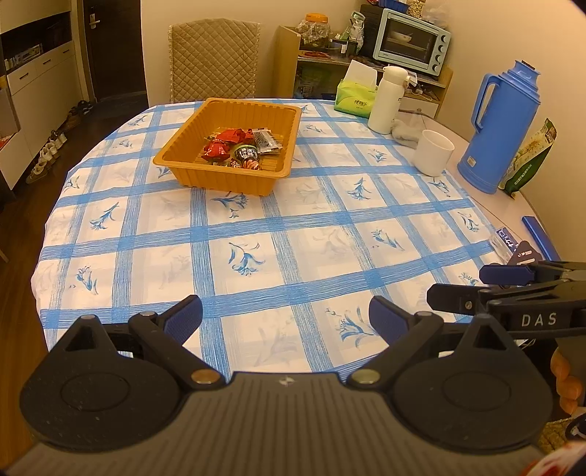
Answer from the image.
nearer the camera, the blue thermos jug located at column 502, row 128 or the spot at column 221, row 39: blue thermos jug located at column 502, row 128
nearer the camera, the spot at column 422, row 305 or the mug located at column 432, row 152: spot at column 422, row 305
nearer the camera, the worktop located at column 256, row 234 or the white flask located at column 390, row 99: worktop
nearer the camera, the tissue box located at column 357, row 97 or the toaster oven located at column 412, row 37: tissue box
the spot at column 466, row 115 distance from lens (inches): 44.6
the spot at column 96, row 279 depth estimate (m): 0.306
